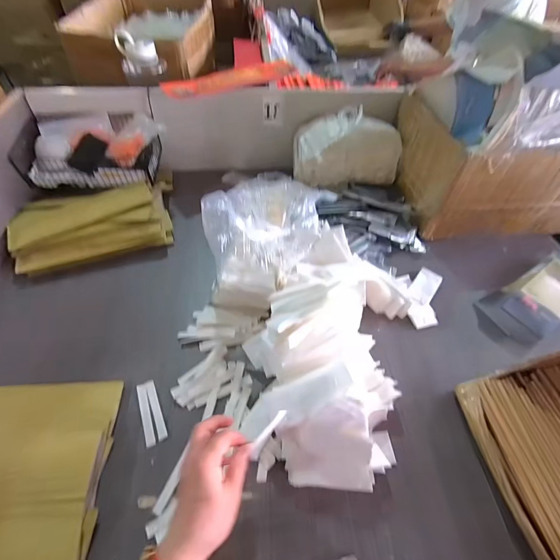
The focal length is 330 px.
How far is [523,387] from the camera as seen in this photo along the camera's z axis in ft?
1.581

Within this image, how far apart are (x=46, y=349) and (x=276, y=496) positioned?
1.373ft

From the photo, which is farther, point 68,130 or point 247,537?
point 68,130

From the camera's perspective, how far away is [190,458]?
1.133ft

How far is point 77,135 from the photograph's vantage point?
2.310 ft

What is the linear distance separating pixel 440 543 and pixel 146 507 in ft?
1.214

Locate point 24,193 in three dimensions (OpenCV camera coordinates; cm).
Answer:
(-54.1, -18.4, 68.9)

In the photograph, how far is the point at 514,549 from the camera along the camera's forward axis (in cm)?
38.8

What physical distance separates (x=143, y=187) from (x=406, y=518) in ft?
2.497

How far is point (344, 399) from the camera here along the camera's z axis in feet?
1.230

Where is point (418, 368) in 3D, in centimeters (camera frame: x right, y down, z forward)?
(23.4, 15.0, 55.1)

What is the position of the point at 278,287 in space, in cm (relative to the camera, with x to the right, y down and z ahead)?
(-0.2, 1.2, 57.0)

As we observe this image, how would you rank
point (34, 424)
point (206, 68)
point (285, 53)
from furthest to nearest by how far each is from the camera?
1. point (285, 53)
2. point (206, 68)
3. point (34, 424)

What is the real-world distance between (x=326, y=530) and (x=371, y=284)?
0.378 m

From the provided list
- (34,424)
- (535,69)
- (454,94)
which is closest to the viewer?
(34,424)

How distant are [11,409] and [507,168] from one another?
0.899m

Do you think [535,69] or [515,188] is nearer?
[535,69]

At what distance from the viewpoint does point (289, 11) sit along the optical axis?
1.351m

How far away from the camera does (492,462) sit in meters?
0.433

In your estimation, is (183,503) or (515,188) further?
(515,188)

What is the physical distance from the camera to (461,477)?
438mm

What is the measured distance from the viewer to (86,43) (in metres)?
0.849

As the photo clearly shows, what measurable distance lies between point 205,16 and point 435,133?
0.783 m
